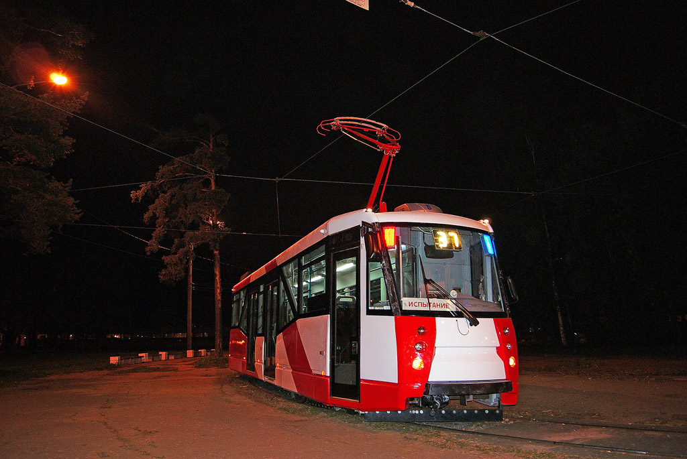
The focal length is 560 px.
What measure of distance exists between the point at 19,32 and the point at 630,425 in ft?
65.8

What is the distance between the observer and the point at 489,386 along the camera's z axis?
7.89 m

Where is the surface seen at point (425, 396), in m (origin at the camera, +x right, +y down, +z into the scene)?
(1.13, 2.32, 7.75)

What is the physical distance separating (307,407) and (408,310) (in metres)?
4.09

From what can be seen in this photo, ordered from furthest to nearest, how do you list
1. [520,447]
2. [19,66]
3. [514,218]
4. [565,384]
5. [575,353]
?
[514,218] > [575,353] > [19,66] > [565,384] > [520,447]

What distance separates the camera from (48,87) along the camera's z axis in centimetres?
1942

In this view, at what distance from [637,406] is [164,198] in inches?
1101

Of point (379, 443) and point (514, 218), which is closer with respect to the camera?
point (379, 443)

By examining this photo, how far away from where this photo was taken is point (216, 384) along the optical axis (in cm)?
1661

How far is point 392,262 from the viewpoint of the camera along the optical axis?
827 centimetres

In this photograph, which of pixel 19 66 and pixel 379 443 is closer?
pixel 379 443

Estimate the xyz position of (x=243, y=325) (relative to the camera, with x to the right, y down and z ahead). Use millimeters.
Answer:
(-3086, 2952, 17156)

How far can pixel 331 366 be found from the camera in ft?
29.7

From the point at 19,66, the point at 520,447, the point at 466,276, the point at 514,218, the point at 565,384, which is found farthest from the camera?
the point at 514,218

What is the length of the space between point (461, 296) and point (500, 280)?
83cm

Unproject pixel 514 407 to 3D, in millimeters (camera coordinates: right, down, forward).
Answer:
(3108, 3236, 10148)

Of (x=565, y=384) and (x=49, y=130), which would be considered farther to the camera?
(x=49, y=130)

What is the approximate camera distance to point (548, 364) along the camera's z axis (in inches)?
837

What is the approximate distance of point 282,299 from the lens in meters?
12.4

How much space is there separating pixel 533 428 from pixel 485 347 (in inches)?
54.3

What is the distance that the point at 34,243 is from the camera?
788 inches

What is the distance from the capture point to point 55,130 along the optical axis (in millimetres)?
19297

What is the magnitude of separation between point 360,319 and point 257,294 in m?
7.19
